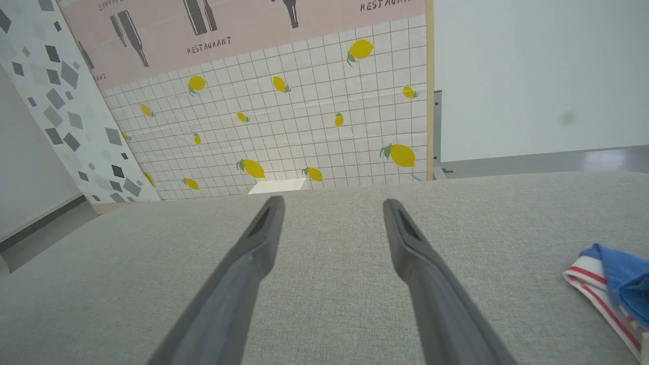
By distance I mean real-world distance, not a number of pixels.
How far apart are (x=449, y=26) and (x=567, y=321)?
93.3 centimetres

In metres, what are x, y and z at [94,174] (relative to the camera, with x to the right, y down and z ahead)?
(-1.176, -0.033, 1.243)

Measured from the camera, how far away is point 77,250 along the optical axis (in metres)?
0.413

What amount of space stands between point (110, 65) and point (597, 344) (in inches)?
54.64

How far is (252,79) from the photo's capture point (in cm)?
85.7

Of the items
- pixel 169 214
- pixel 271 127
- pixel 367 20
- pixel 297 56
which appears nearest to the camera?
pixel 169 214

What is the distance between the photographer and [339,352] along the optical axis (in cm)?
18.8

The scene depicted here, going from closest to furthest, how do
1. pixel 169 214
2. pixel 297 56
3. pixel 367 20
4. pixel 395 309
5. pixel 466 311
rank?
pixel 466 311 < pixel 395 309 < pixel 169 214 < pixel 367 20 < pixel 297 56

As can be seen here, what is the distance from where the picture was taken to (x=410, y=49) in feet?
2.372

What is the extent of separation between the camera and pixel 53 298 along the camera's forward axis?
303mm

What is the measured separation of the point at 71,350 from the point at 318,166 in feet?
2.633

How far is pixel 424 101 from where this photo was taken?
0.779 meters

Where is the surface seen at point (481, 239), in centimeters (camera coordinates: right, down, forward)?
(16.5, 6.1, 26.0)

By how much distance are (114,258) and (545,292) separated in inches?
20.21

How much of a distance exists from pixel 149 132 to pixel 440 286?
1.270 meters

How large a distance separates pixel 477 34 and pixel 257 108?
0.792m

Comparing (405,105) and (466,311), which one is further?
(405,105)

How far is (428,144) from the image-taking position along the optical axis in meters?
0.839

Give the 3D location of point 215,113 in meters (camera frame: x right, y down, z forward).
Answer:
(-0.414, -0.257, 0.945)

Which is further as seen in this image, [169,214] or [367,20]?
[367,20]

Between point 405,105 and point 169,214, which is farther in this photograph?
point 405,105

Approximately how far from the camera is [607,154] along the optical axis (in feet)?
2.977

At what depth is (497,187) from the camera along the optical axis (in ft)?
1.158
